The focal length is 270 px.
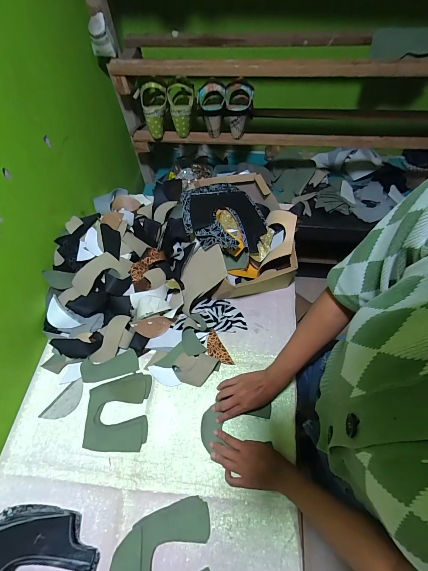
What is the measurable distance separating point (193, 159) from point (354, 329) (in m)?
1.185

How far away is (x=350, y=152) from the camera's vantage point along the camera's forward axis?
3.566 ft

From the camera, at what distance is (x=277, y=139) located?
873 mm

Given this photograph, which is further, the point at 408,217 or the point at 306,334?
the point at 306,334

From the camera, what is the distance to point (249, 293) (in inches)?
28.63

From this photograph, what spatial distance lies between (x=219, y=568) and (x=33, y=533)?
32.1 centimetres

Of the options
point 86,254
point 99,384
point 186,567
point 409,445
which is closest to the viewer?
point 409,445

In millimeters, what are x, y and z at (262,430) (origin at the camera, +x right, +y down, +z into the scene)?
(102, 302, 573)

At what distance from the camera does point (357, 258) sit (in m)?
0.349

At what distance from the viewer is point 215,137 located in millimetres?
888

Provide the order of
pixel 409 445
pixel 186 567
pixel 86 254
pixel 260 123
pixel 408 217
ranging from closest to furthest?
pixel 409 445
pixel 408 217
pixel 186 567
pixel 86 254
pixel 260 123

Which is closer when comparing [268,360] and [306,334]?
[306,334]

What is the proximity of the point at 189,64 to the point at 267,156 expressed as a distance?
552 millimetres

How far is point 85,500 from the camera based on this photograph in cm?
52.4

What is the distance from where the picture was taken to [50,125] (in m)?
0.704

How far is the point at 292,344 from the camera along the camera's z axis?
1.673 ft

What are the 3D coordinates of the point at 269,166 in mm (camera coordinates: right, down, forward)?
(224, -482, 1112)

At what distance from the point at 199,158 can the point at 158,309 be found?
877 millimetres

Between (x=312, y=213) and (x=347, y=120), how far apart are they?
35.6 centimetres

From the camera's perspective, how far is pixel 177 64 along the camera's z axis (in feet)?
2.364

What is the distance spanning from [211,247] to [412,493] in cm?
56.3

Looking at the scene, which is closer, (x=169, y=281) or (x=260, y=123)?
(x=169, y=281)

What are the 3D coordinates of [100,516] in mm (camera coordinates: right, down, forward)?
(-212, 431, 512)
